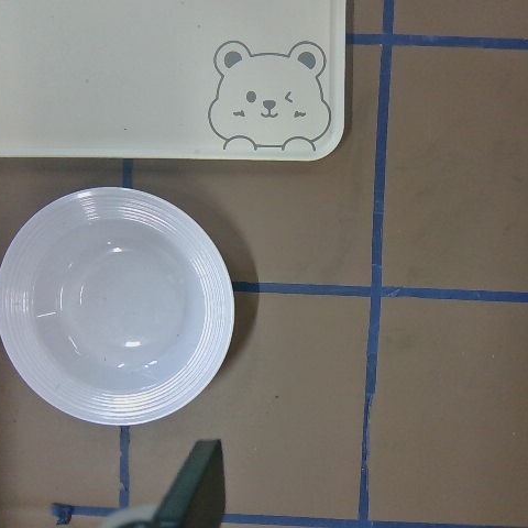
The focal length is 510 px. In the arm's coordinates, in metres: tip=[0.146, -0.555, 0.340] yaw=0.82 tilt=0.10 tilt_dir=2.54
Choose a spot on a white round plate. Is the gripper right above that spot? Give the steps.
White round plate: pixel (113, 290)
Spot straight below the gripper: (356, 317)
Offset right in the image ≈ -0.236 m
Offset up in the image ≈ 0.033 m
Image right, in the arm's axes = (cos(yaw), sin(yaw)) = (cos(0.82), sin(0.82)) = (0.682, 0.731)
Image up, in the arm's axes = (-sin(yaw), cos(yaw)) = (-0.731, 0.682)
Move = offset right × image right + offset up × image up = -0.236 × (0.682, 0.731) + 0.033 × (-0.731, 0.682) = (-0.185, -0.150) m
Goal = tip + move = (0.146, -0.555) + (-0.185, -0.150) = (-0.039, -0.705) m
Distance to move = √((-0.185)² + (-0.150)²) = 0.238 m
Lined up (within 0.02 m)? 0.238 ≥ 0.02, so no
